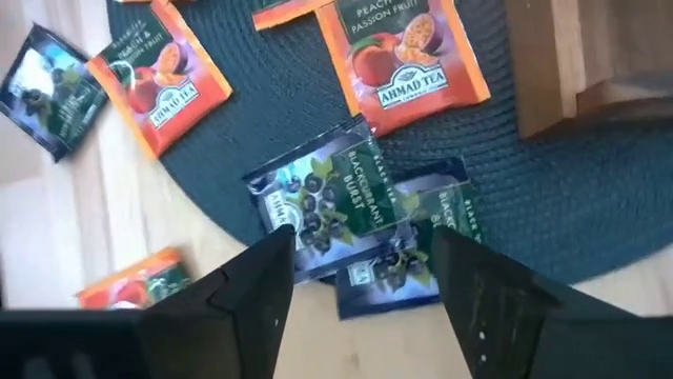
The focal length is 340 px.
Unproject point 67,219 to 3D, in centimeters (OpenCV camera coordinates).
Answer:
(-17.0, 1.9, 21.3)

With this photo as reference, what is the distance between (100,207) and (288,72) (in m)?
0.143

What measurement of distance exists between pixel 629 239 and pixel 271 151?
0.561 feet

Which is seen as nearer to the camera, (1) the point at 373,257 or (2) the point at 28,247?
(1) the point at 373,257

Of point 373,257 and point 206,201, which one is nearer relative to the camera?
point 373,257

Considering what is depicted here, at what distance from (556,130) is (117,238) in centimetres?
23.7

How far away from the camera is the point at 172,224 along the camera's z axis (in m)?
0.196

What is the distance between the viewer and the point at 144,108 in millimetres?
201

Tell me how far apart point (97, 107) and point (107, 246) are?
86 millimetres

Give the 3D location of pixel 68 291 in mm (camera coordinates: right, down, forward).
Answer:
(-167, 63, 210)

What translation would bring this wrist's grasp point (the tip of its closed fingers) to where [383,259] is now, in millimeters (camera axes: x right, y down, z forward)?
(11, 15, 56)

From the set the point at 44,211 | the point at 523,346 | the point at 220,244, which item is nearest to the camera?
the point at 523,346

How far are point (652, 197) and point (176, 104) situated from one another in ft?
0.784

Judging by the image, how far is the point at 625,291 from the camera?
147 millimetres

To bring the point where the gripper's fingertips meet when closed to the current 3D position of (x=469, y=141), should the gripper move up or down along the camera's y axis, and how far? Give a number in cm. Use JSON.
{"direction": "up", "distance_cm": 4.1}

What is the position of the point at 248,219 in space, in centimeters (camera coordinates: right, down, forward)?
(-4.8, 1.6, 18.4)

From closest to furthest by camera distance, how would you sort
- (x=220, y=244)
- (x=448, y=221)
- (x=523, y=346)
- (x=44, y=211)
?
(x=523, y=346)
(x=448, y=221)
(x=220, y=244)
(x=44, y=211)

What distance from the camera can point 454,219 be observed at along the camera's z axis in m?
0.160

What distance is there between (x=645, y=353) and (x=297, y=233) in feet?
0.475

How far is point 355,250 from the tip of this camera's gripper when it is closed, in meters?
0.059

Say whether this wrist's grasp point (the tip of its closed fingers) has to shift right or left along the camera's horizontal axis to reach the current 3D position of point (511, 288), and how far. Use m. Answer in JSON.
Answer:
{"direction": "right", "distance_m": 0.024}

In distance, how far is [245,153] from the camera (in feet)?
0.614

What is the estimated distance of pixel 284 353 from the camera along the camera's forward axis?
0.589 feet

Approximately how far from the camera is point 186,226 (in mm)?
194

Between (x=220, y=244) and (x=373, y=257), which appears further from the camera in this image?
(x=220, y=244)

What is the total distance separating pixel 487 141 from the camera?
161 millimetres

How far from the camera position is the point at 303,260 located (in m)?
0.173
